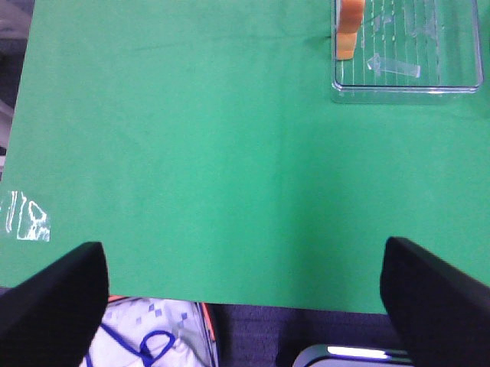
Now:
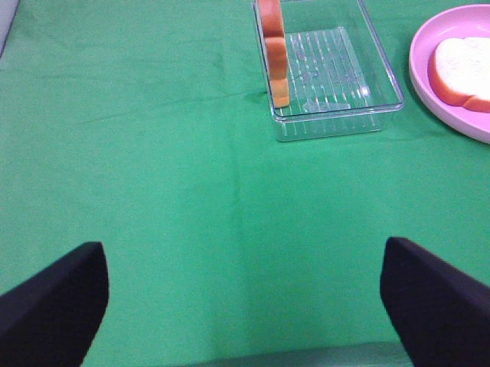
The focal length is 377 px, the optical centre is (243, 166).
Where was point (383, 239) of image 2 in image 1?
[418, 223]
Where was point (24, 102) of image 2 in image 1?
[72, 15]
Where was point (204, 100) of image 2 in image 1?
[259, 38]
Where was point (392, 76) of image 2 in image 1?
[478, 50]
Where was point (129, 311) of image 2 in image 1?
[171, 250]
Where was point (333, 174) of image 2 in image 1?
[383, 147]
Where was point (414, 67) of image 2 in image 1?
out of view
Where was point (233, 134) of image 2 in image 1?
[286, 86]
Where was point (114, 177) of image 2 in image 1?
[162, 118]
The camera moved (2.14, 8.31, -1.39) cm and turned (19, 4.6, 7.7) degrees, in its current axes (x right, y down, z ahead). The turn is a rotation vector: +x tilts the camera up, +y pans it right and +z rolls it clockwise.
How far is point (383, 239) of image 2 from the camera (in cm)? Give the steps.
In image 1: (418, 223)
Lens distortion: small
Corrected for the turn = (418, 223) rotated by (-19, -4.6, -7.7) degrees = (413, 333)
Shift in y = 333 - 239 = 94 px
Pixels from centre = 333 - 166 = 167 px
Depth = (focal length * move down - pixels from centre * move ahead) / shift = (377 * 8.31 - 167 * (-1.39)) / 94 = (3132.87 - (-232.13)) / 94 = 3365 / 94 = 35.8 cm
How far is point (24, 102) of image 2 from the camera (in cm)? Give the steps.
In image 1: (72, 15)
Lens distortion: small
Corrected for the turn = (72, 15) rotated by (-19, -4.6, -7.7) degrees = (36, 169)
Shift in y = 169 - 102 = 67 px
Pixels from centre = 169 - 166 = 3 px
Depth = (focal length * move down - pixels from centre * move ahead) / shift = (377 * 8.31 - 3 * (-1.39)) / 67 = (3132.87 - (-4.17)) / 67 = 3137.04 / 67 = 46.8 cm
